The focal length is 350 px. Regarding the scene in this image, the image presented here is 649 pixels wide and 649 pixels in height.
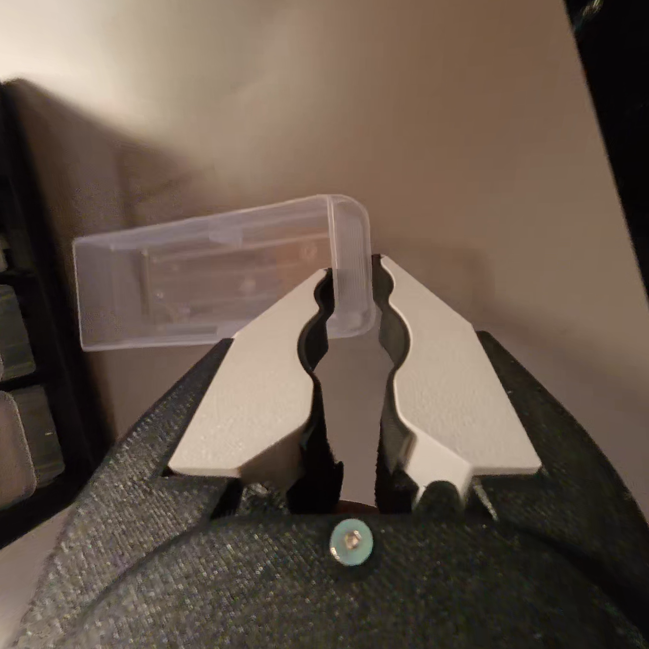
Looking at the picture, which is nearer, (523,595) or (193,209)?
(523,595)

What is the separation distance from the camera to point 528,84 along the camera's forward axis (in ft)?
0.519

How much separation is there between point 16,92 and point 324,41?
19.9 cm

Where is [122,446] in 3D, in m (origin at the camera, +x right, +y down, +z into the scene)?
(-0.038, 0.023, 0.073)

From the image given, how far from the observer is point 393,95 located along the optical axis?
0.174m

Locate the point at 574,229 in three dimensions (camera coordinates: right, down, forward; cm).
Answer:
(12.4, -4.8, 16.1)

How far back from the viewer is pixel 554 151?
0.521 ft

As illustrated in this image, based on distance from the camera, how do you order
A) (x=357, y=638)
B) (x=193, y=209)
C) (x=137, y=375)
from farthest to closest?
(x=137, y=375) → (x=193, y=209) → (x=357, y=638)

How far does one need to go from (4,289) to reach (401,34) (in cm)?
25.7

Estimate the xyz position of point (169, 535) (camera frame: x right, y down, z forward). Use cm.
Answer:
(-2.4, 3.2, 5.9)

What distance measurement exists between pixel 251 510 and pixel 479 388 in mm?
52

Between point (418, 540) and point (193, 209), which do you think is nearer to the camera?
point (418, 540)

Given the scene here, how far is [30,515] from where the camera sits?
192 mm

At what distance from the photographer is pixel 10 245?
217mm

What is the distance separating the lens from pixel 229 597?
0.048m

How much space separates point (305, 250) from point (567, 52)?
0.523 ft

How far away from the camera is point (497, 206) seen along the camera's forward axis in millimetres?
169

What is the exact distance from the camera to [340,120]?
183 mm

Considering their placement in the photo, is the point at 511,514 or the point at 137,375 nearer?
the point at 511,514

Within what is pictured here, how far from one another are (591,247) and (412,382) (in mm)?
146

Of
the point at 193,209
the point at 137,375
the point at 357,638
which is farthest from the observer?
the point at 137,375

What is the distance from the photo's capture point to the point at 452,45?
6.47 inches

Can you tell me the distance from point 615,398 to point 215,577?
0.647 ft
